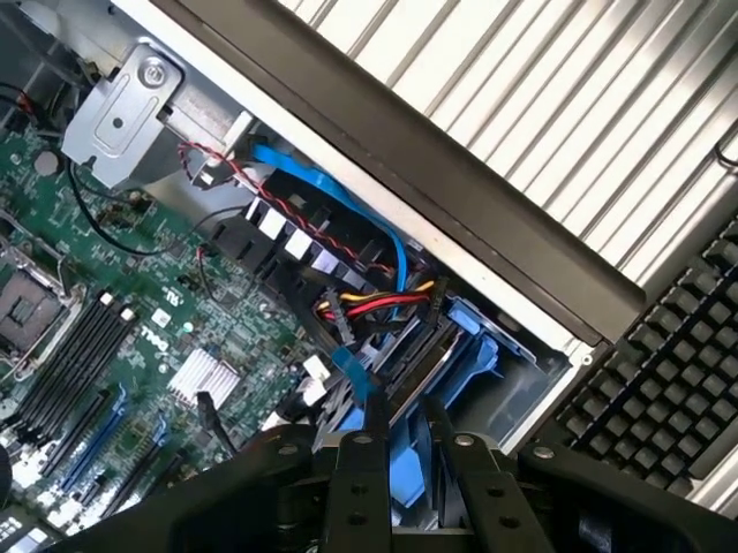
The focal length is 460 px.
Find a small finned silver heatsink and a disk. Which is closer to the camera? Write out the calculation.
Small finned silver heatsink: pixel (205, 375), depth ≈ 36.9 cm
Disk: pixel (411, 490), depth ≈ 23.5 cm
Depths: 23.5 < 36.9
Closer to the camera: disk
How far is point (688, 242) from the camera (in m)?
0.37
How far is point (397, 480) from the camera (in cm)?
23.5
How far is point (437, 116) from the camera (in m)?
0.37
